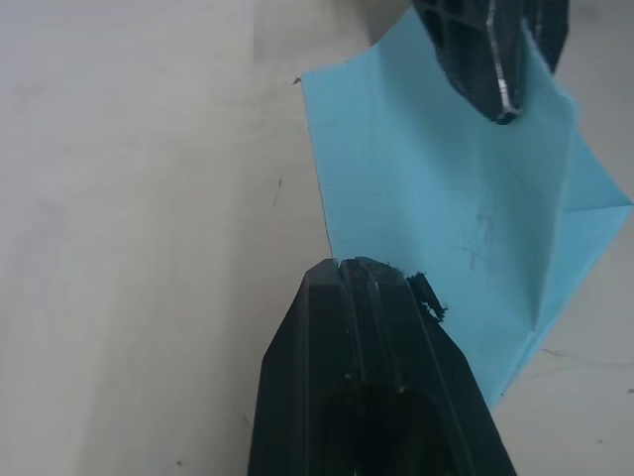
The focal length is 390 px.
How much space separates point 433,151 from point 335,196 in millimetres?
30

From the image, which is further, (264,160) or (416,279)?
(264,160)

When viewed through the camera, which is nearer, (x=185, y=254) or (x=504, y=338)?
(x=504, y=338)

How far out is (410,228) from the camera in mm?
101

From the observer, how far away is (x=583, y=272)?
0.082 m

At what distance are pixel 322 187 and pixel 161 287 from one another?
0.057m

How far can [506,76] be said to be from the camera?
76mm

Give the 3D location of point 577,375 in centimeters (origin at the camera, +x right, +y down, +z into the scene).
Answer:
(5.5, 2.9, 8.2)

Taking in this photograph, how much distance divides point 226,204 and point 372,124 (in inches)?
2.08

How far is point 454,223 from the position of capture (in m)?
0.096

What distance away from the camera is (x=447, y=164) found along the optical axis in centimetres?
10.2

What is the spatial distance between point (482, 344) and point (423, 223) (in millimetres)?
34

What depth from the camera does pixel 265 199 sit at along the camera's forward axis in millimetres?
125

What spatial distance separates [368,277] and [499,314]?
0.030 metres

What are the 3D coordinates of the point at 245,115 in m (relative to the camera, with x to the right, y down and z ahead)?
(-0.027, -0.046, 0.147)

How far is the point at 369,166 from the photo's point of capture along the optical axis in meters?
0.113

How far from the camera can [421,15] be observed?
9.0cm

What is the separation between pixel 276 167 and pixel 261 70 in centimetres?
5.3

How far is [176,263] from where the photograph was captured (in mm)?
121

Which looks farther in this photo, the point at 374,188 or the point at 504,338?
the point at 374,188

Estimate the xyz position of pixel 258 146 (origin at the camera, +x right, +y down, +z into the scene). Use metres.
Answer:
(-0.021, -0.032, 0.137)
